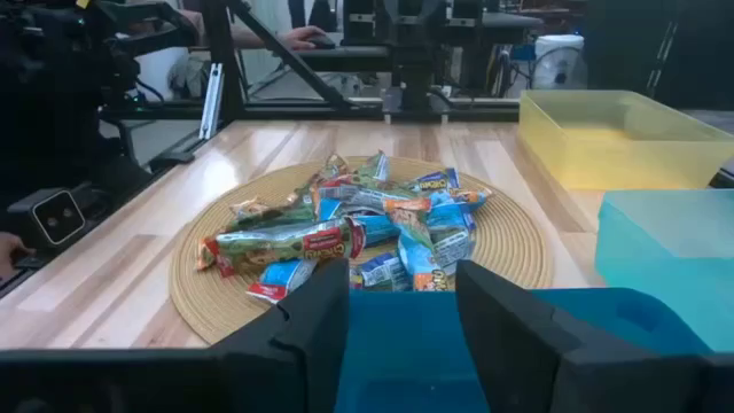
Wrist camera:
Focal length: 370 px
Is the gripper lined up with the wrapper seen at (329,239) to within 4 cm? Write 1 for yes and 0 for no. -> 0
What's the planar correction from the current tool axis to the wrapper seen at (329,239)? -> It's 4.2 cm left and 7.3 cm down.
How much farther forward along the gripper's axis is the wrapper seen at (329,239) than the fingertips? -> Around 17.7 cm forward.
